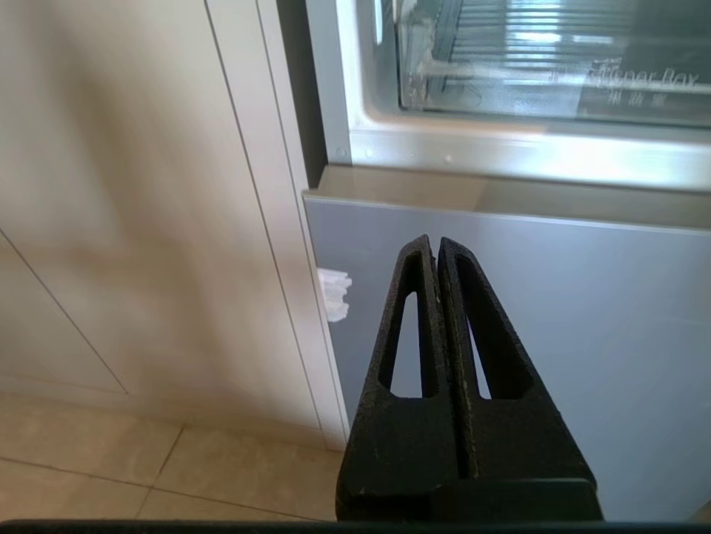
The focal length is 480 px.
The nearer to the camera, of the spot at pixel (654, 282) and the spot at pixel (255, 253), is the spot at pixel (654, 282).
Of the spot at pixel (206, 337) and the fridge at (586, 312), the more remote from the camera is the spot at pixel (206, 337).
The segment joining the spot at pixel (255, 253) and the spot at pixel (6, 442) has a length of 96.5 cm.
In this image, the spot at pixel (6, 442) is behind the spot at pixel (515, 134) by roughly 75.0 cm.
